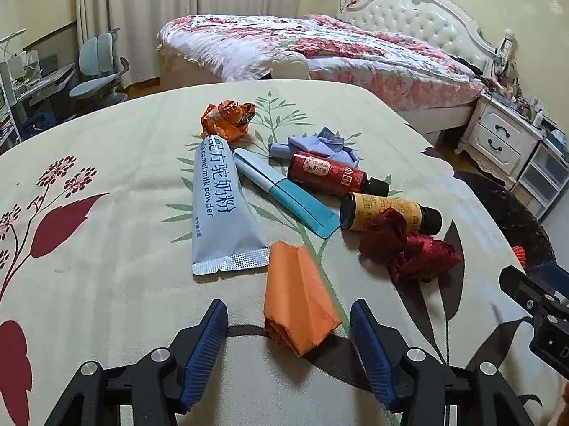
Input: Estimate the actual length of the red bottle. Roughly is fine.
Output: It comes to about 7 centimeters.
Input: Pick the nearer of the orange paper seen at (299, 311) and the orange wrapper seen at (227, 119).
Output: Looks like the orange paper.
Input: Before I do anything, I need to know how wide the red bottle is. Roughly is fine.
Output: Somewhere near 2 centimeters.
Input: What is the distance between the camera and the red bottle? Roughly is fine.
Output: It's 17 centimeters away.
